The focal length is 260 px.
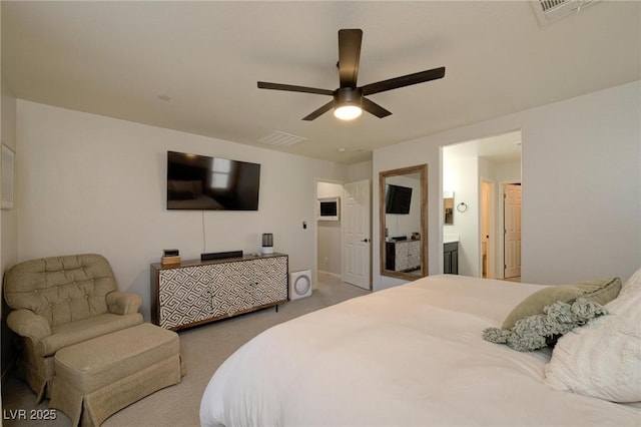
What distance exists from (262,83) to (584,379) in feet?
6.81

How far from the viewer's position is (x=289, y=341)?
1177mm

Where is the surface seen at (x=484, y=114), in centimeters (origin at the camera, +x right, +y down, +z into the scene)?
(188, -113, 301)

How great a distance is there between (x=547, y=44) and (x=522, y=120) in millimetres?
1342

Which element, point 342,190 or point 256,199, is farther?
point 342,190

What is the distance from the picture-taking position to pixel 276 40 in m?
1.74

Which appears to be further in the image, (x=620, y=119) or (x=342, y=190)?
(x=342, y=190)

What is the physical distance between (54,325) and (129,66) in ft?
7.30

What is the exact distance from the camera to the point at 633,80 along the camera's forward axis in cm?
230

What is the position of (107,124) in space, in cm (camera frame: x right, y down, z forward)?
(-245, -102, 302)

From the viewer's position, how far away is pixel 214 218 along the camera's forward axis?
12.7ft

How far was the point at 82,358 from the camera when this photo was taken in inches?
67.3

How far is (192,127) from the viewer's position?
3.39 metres

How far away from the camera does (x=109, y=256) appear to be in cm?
302

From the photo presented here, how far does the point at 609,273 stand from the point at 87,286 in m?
4.97

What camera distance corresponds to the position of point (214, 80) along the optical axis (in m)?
2.23

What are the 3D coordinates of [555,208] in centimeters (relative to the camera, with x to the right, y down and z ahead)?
(245, -5, 274)

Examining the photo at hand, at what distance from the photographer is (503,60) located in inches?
77.6

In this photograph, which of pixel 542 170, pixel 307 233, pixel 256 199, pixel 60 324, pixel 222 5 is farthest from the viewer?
pixel 307 233

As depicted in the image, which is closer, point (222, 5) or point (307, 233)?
point (222, 5)

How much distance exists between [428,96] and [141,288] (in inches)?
153

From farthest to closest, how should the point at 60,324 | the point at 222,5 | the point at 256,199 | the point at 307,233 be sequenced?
the point at 307,233 > the point at 256,199 > the point at 60,324 > the point at 222,5

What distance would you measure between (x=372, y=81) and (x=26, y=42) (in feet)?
7.99
